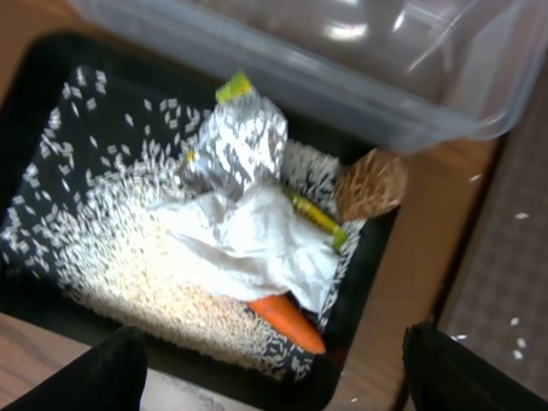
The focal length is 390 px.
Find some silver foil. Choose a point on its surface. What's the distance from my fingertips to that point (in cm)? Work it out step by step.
Where the fingertips would meet: pixel (271, 344), depth ≈ 9.5 cm
Silver foil: pixel (237, 160), depth ≈ 27.3 cm
Ahead = object depth - fingertip depth = 27.3 - 9.5 = 17.8 cm
Right of the fingertips ≈ -2.6 cm
Down from the fingertips ≈ -6.5 cm
Total distance = √(ahead² + right² + down²) = √(17.8² + (-2.6)² + (-6.5)²) = 19.1 cm
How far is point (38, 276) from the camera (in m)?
0.28
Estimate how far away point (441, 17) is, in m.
0.31
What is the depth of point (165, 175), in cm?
29.0
